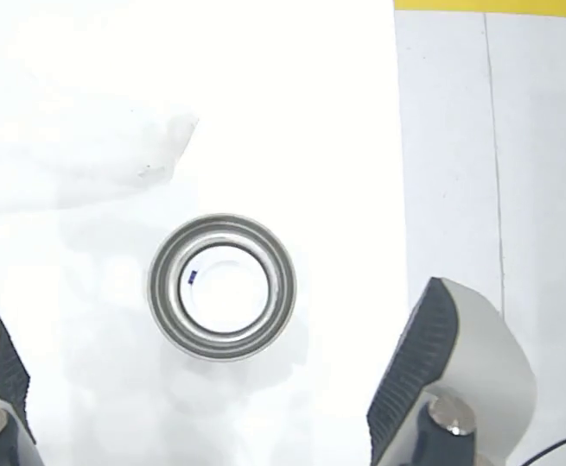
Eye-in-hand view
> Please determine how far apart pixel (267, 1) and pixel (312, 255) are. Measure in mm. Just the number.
138
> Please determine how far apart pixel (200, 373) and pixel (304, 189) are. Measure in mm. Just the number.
110
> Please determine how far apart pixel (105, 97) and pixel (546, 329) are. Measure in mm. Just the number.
1011
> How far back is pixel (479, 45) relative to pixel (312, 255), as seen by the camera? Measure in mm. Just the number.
764
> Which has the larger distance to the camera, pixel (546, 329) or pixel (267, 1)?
pixel (546, 329)
